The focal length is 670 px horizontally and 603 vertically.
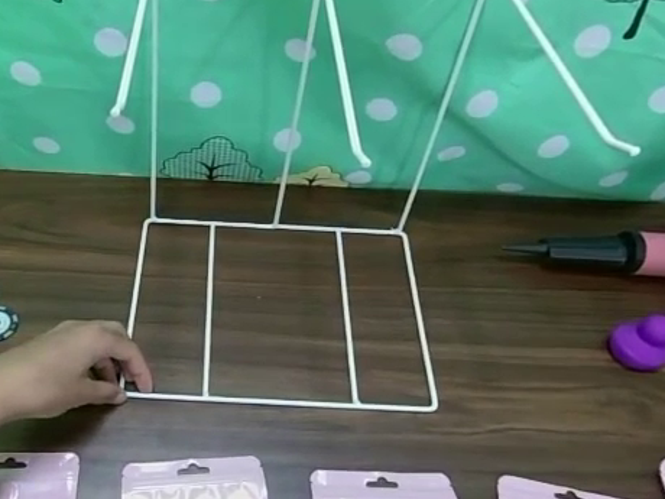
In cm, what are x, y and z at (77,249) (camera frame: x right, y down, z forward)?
(-24.0, -0.1, 60.5)

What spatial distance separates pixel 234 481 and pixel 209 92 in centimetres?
36.0

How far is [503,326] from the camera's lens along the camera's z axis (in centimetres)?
63.1

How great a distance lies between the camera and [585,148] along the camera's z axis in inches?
25.67

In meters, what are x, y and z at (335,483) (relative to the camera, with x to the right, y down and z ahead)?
(0.002, 0.192, 0.498)

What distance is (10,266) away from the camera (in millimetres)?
581

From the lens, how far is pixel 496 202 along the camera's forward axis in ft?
2.445

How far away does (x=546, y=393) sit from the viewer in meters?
0.592

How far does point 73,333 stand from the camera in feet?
1.465

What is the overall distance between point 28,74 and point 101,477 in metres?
0.379

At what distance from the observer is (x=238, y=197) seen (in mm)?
710

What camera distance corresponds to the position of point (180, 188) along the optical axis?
2.282 ft

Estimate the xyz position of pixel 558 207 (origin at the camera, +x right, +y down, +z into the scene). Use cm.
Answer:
(22.5, -4.6, 74.9)

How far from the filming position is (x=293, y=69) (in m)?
0.585
